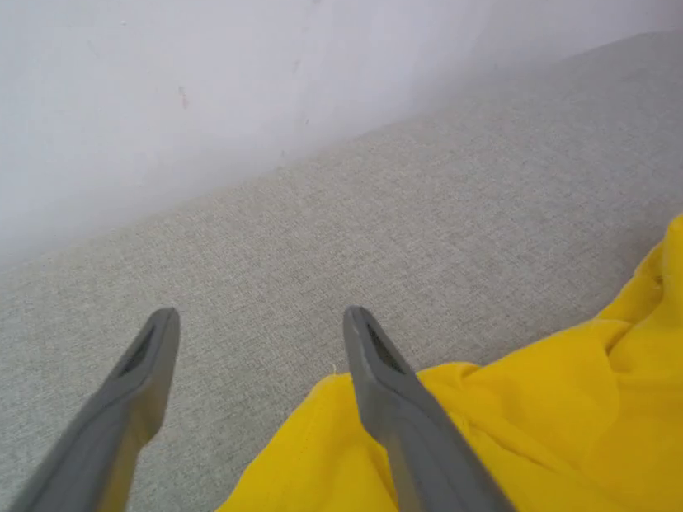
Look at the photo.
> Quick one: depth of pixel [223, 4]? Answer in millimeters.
280 millimeters
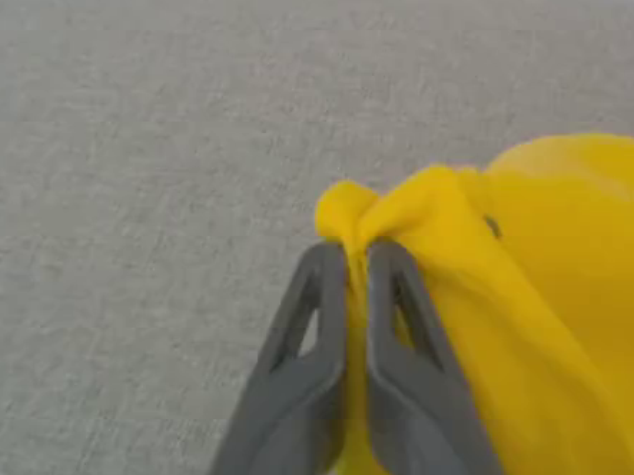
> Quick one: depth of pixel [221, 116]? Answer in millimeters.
246 millimeters
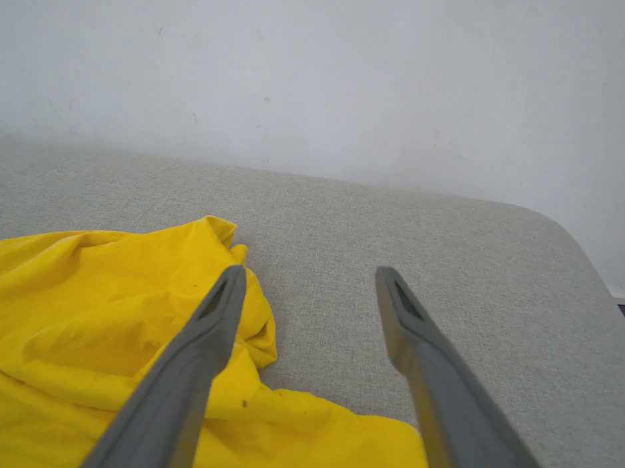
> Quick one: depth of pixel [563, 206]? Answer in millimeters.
567 millimeters
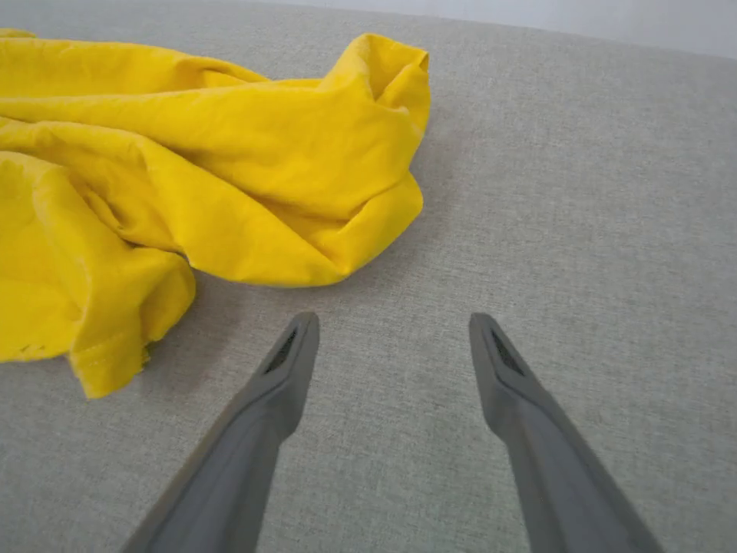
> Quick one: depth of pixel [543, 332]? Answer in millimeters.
162 millimeters
